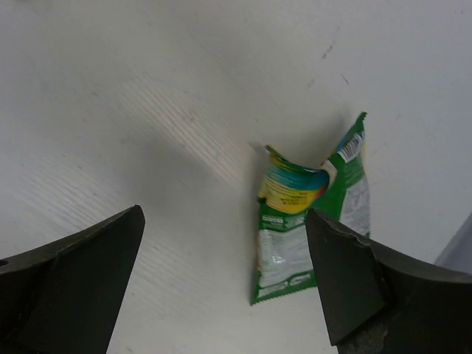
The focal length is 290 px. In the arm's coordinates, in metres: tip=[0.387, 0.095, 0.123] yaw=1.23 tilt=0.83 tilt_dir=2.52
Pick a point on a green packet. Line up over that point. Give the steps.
Green packet: at (293, 188)
Going straight down, the gripper lands at: (194, 188)
Offset right in the picture ≈ 0.071 m
Offset up in the picture ≈ 0.004 m
Picture right, in the arm's axes = (cos(yaw), sin(yaw)) = (cos(1.23), sin(1.23)) = (0.334, 0.942)
Picture up, in the arm's axes = (-sin(yaw), cos(yaw)) = (-0.942, 0.334)
Move = offset right · picture right + offset up · picture up = 0.071 · (0.334, 0.942) + 0.004 · (-0.942, 0.334) = (0.020, 0.068) m
Target = tip + move = (0.387, 0.095) + (0.020, 0.068) = (0.407, 0.163) m
Distance to move = √(0.020² + 0.068²) = 0.071 m
Lined up already (within 0.02 m)? 0.071 ≥ 0.02, so no
